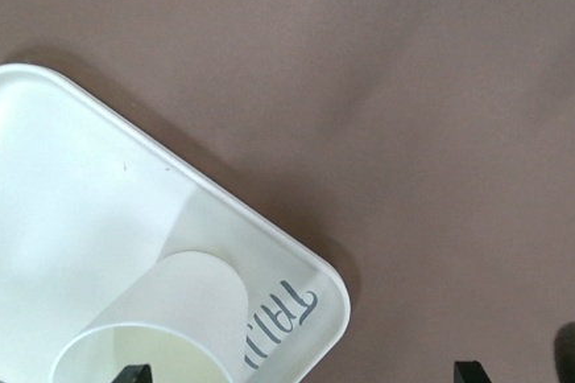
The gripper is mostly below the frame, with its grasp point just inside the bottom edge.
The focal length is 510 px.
(1) quick check: the tray at 42,169 left or right of the tool tip
Solution: left
(2) In the wrist cam view, is the tray at 42,169 up or down from where the gripper points, and by how much (millimetres)?
Solution: 56 up
(3) The tray at 42,169 — depth (millimetres)? Digits only.
Solution: 259
